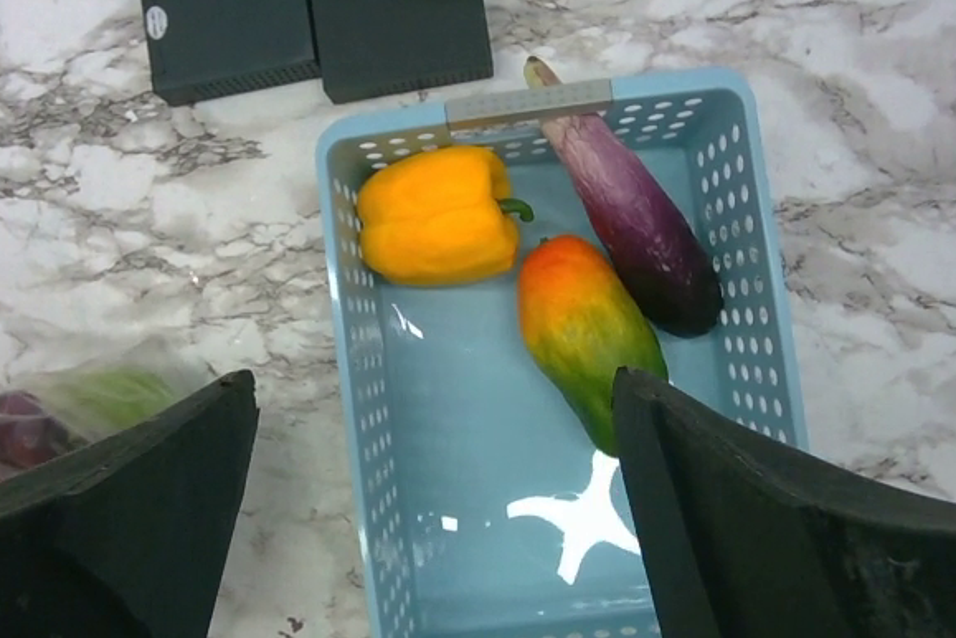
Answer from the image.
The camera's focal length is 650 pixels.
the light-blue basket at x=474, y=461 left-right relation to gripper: Right
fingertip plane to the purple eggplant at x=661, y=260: 14.6 cm
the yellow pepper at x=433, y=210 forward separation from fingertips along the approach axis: 16.3 cm
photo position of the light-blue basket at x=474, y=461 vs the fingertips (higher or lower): Lower
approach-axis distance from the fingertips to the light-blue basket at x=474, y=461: 9.3 cm
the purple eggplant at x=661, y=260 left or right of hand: Right
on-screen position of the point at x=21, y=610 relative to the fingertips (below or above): Below
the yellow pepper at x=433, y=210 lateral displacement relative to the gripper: Left by 0.8 cm
